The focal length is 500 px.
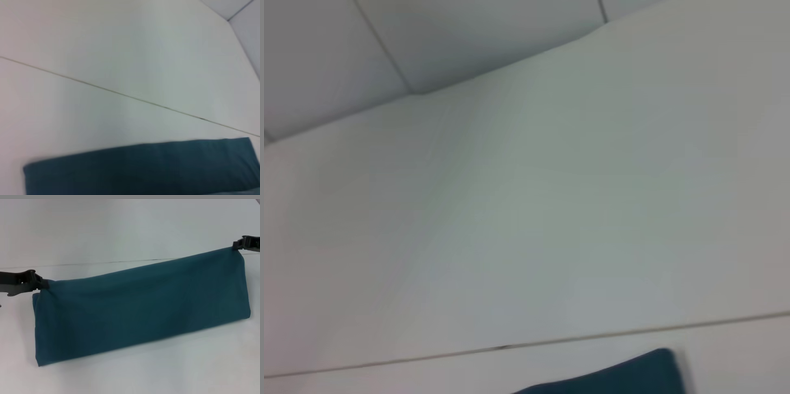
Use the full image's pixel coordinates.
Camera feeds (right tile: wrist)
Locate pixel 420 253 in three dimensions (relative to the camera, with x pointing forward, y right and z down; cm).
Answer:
(56.3, -12.5, 6.2)

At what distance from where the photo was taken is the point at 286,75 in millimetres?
961

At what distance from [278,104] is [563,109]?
0.65m

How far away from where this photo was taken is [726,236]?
41.9cm

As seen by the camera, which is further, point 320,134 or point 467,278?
point 320,134

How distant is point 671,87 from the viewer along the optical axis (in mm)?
620

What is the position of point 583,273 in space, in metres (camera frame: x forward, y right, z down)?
(0.448, 0.046, 0.067)

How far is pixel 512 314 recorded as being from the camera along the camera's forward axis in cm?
44.3

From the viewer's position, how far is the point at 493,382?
0.40 m

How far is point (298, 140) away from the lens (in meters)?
0.99

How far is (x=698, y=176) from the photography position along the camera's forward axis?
485 mm

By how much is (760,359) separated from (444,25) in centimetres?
74.2

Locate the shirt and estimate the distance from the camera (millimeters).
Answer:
[626,373], 356 millimeters

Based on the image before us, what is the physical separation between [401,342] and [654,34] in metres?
0.56

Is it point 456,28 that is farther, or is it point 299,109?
point 299,109

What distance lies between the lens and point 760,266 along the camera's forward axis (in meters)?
0.39

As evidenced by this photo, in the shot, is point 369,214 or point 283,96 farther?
point 283,96
